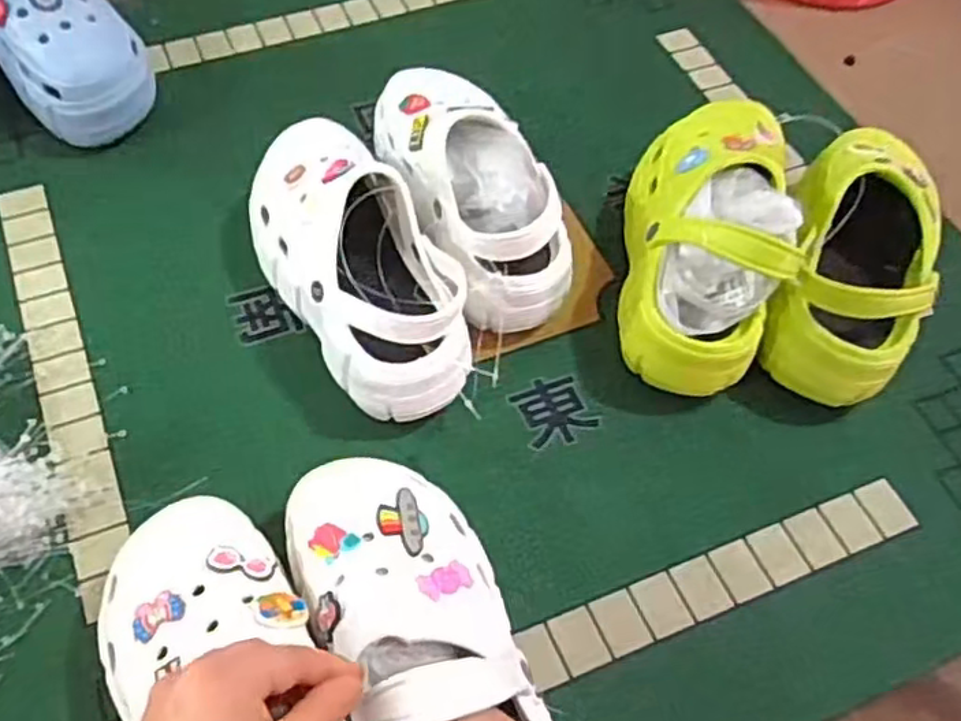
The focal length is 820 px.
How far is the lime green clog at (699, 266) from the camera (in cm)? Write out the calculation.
Edges: (722, 100), (705, 398)
Actual size ≈ 22.8 cm
Apparent size = √((722 - 705)² + (398 - 100)²) = 298 px
Depth = focal length × actual size / apparent size = 820 × 22.8 / 298 = 62.7 cm
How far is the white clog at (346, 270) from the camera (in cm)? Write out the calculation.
Edges: (273, 139), (450, 405)
Actual size ≈ 23.9 cm
Apparent size = √((450 - 273)² + (405 - 139)²) = 320 px
Depth = focal length × actual size / apparent size = 820 × 23.9 / 320 = 61.2 cm
